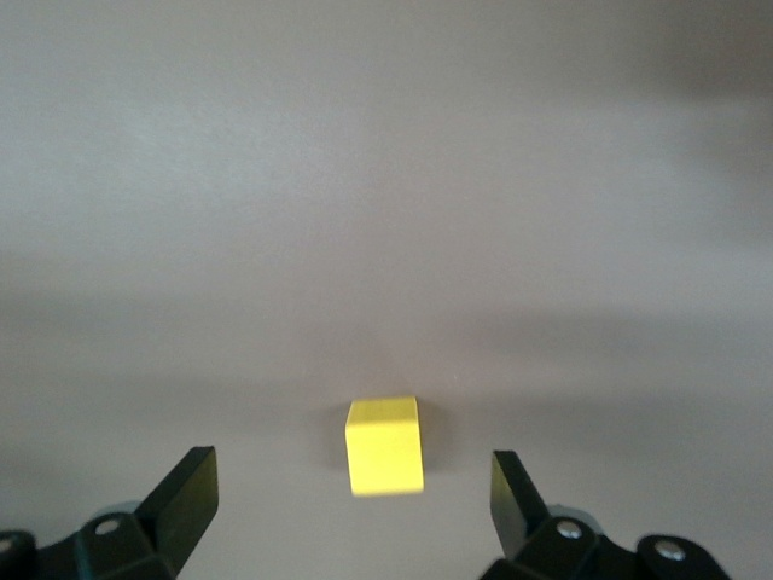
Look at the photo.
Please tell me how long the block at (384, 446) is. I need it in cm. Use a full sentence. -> The span of the block at (384, 446) along its longest direction is 7.1 cm.
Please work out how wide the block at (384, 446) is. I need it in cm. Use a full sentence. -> The block at (384, 446) is approximately 4.9 cm in width.
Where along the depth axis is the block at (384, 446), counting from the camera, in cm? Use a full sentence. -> Along the camera's viewing axis, the block at (384, 446) is 30.4 cm out.
